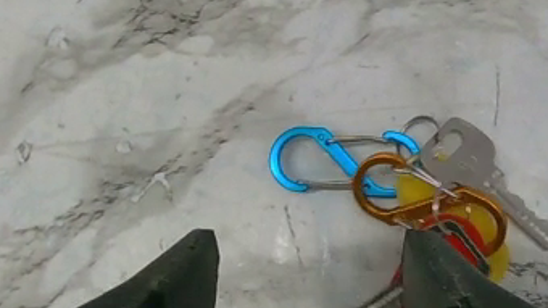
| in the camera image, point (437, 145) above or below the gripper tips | above |
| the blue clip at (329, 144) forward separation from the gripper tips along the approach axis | 6.2 cm |
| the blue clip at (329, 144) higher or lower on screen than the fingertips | higher |
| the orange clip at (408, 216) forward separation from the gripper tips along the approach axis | 4.0 cm |
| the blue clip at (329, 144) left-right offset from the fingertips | 0.5 cm to the right |
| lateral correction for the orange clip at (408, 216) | 3.1 cm to the right |
